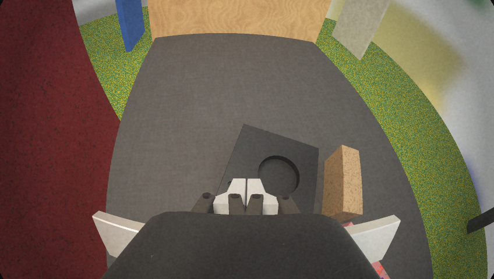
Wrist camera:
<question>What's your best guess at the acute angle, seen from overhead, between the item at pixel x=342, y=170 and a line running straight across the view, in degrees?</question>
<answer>75 degrees</answer>
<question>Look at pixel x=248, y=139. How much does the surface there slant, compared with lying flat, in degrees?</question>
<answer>0 degrees</answer>
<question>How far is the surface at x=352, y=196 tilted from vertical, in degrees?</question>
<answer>90 degrees</answer>
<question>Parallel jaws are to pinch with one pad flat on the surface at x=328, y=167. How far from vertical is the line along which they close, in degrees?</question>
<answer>90 degrees</answer>
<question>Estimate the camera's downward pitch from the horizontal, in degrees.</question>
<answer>55 degrees</answer>
